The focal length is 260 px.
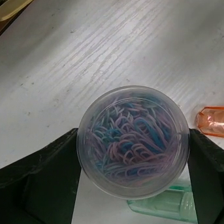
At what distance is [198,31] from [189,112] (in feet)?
0.196

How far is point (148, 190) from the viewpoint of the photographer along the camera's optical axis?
13.7cm

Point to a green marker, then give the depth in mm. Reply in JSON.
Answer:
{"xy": [162, 210], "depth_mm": 177}

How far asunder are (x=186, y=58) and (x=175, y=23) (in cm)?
2.7

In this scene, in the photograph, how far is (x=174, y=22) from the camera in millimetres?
181

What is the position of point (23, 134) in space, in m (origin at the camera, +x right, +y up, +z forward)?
(-0.061, -0.016, 0.186)

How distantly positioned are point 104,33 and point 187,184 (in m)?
0.125

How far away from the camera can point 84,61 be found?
7.23 inches

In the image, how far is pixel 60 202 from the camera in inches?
4.43

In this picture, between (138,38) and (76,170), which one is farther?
(138,38)

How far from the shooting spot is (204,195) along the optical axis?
0.102 meters

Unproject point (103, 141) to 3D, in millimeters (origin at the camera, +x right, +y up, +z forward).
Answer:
(-4, -15, 137)

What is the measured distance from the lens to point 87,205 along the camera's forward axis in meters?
0.186

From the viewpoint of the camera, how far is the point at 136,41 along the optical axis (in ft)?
0.598

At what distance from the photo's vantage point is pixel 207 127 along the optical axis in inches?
6.86

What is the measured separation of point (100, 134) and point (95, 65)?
0.213ft

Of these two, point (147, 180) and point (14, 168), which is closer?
point (14, 168)

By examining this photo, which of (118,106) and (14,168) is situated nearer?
(14,168)
